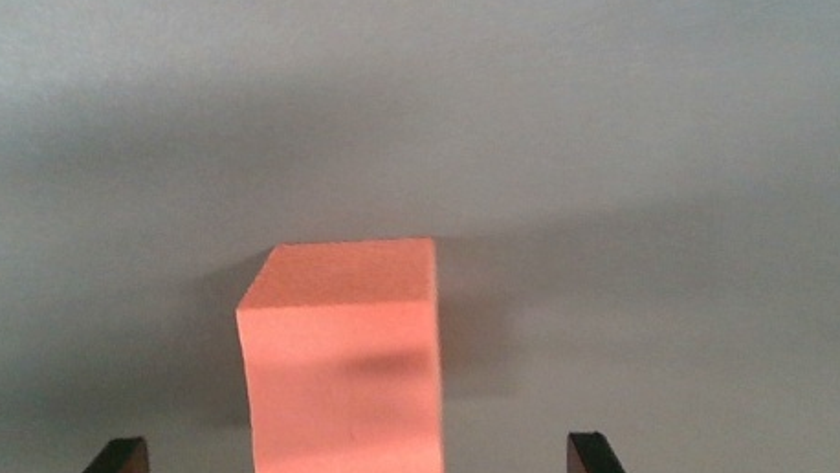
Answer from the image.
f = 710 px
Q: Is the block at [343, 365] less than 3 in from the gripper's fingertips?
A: yes
